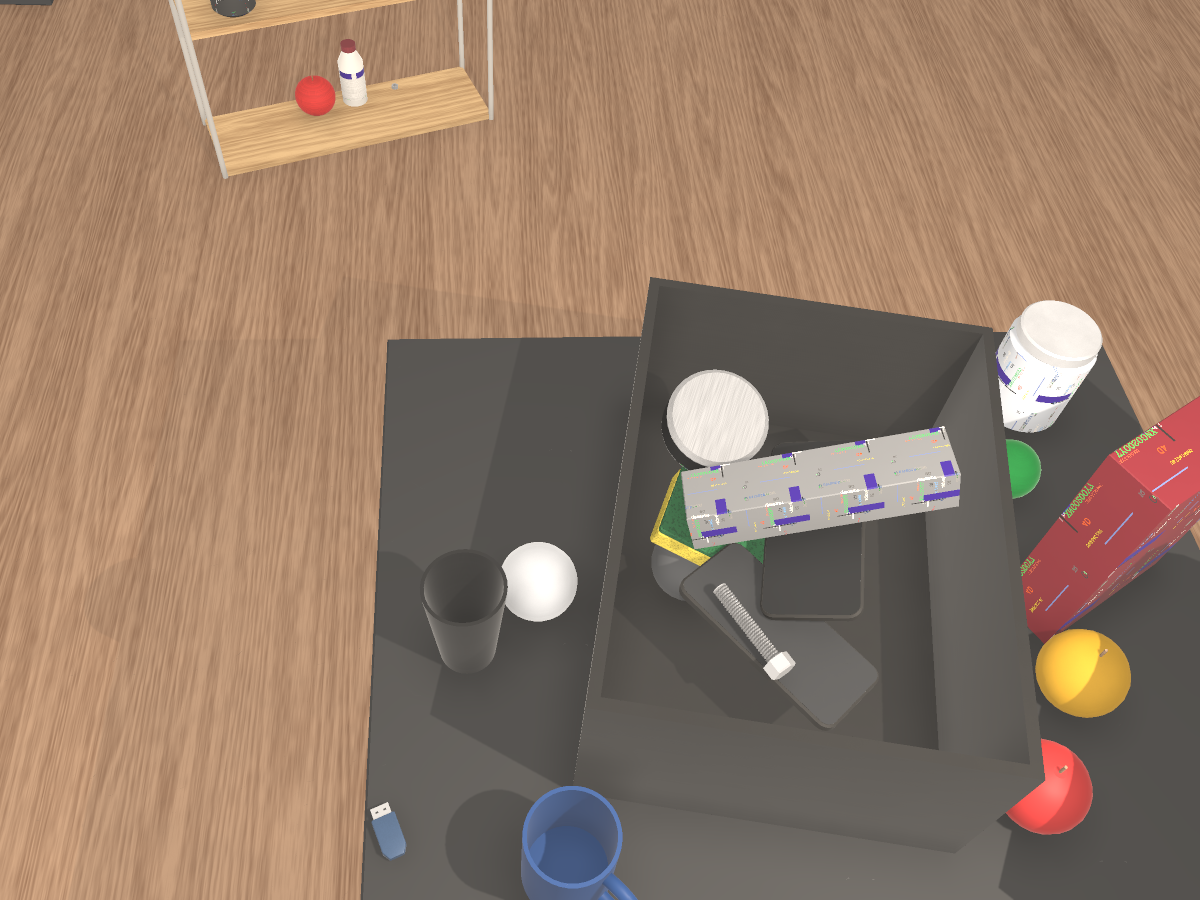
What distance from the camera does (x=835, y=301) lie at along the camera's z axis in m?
2.027

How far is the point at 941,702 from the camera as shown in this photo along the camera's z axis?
34.37 inches

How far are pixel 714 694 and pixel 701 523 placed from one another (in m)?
0.162

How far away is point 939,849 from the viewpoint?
81.4 centimetres

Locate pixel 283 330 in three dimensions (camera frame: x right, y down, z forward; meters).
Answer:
(-0.565, -0.213, 1.885)

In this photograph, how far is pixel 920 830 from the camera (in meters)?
0.786

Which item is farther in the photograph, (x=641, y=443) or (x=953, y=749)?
(x=641, y=443)

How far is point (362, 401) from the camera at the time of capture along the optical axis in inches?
71.03

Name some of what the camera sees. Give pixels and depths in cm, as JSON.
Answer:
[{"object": "box", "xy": [821, 488], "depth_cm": 79.5}, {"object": "plug", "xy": [388, 832], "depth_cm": 78.7}]

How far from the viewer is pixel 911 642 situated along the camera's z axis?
918 millimetres

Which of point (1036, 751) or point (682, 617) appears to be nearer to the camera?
point (1036, 751)

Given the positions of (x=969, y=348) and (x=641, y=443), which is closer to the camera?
(x=969, y=348)

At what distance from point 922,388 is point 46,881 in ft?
3.974

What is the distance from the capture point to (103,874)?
1335 mm

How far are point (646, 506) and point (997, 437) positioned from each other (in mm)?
313

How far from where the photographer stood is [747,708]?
871mm

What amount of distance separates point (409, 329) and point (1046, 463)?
1.188 m

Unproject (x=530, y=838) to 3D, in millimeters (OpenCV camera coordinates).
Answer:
(-51, 283, 769)
